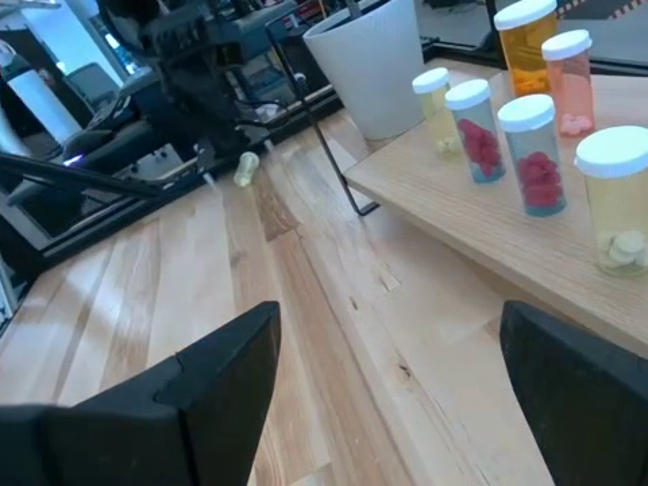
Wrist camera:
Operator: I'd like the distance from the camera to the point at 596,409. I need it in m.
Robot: 0.067 metres
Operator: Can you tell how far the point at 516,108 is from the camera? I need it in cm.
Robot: 22.0 centimetres
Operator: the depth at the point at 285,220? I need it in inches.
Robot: 19.3 inches
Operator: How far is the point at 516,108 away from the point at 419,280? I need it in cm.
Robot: 14.0 centimetres
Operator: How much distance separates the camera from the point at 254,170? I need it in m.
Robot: 0.668 metres
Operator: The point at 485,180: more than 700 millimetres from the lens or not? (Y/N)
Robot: N
